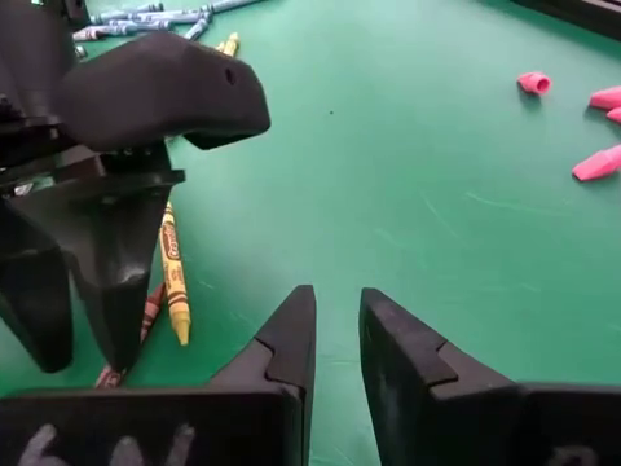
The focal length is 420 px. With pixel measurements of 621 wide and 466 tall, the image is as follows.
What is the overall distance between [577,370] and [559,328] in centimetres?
1.9

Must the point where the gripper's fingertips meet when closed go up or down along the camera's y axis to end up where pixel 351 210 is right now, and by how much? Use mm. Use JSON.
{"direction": "up", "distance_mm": 33}

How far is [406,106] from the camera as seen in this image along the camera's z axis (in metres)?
0.298

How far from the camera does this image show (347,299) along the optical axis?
196 millimetres

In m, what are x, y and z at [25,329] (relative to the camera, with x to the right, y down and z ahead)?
(-0.115, 0.039, 0.166)

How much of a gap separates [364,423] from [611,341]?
0.342 feet

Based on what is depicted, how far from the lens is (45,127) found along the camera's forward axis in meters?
0.140

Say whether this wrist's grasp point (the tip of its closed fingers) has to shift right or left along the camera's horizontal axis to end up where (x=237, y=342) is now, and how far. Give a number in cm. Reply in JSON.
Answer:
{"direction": "left", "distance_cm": 4.0}

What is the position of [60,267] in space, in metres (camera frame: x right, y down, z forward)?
(-0.112, 0.015, 0.186)

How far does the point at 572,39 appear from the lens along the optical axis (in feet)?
1.103

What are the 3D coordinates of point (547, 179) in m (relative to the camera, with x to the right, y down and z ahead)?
(0.130, -0.029, 0.235)

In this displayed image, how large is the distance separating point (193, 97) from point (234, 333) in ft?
0.368

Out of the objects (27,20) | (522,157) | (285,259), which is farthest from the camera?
(522,157)

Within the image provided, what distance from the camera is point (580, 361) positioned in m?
0.165

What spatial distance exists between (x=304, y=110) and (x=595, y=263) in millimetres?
203

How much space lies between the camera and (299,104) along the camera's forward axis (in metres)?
0.315

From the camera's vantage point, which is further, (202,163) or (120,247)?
(202,163)

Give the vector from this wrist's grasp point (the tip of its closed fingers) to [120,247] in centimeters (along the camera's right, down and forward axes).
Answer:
(-7.9, -1.5, 4.8)

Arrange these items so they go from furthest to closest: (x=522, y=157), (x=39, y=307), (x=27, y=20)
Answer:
(x=522, y=157), (x=39, y=307), (x=27, y=20)

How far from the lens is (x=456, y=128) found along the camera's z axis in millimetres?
276

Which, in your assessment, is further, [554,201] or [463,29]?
[463,29]

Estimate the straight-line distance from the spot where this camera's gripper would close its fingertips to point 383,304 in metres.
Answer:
0.016

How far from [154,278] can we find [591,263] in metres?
0.210

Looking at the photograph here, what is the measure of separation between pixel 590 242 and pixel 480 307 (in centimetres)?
6.7

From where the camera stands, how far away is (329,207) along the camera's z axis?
0.238 metres

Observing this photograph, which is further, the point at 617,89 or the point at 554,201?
the point at 617,89

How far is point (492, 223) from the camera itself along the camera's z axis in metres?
0.218
